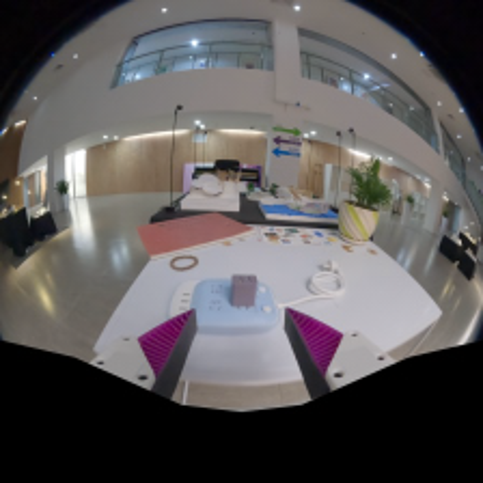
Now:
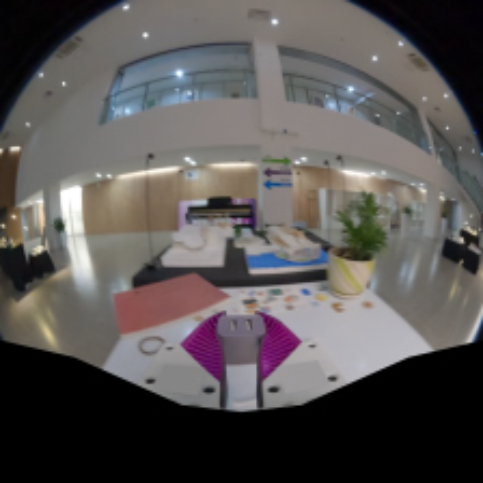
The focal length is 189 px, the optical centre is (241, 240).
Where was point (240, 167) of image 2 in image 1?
[248, 134]
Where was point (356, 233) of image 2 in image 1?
[365, 187]
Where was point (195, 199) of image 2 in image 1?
[200, 162]
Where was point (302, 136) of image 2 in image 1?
[314, 111]
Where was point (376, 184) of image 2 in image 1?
[382, 169]
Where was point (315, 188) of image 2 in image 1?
[322, 163]
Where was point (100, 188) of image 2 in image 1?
[105, 150]
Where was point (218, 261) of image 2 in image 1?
[235, 207]
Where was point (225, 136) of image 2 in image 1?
[238, 103]
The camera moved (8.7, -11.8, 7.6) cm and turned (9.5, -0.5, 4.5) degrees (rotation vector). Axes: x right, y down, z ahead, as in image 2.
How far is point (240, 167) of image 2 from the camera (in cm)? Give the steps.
Match in image 1: (248, 134)
Lens distortion: too large to triangulate
Estimated depth ≈ 560.6 cm
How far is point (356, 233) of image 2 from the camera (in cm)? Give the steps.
Match in image 1: (365, 187)
Lens distortion: too large to triangulate
Estimated depth ≈ 52.4 cm
